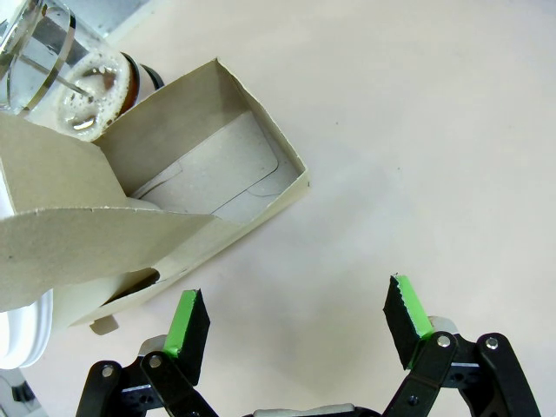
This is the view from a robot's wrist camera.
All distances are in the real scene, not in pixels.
What's the spatial distance between the spot at (301, 247) and the spot at (428, 169)?
0.117 meters

What's the spatial distance between the spot at (212, 395) and the spot at (377, 280)?
0.172 meters

What's the spatial distance between the spot at (415, 289) and the spot at (358, 195)?
0.086 meters

From this vantage point, how far off is the spot at (415, 289)?
0.222 meters

Could you estimate how far the spot at (301, 247) is from the camera?
0.237 meters

Camera-to-spot at (358, 195) range?
0.233 meters

